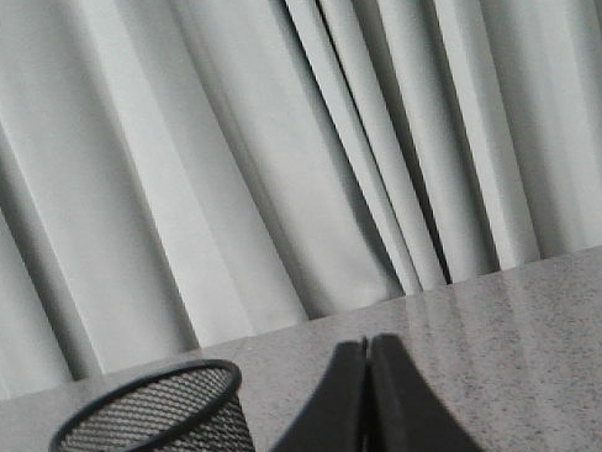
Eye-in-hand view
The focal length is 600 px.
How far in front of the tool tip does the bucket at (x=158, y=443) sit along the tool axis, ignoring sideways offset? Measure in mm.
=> ~108 mm
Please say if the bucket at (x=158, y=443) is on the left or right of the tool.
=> left
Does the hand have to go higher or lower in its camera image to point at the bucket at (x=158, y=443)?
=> down
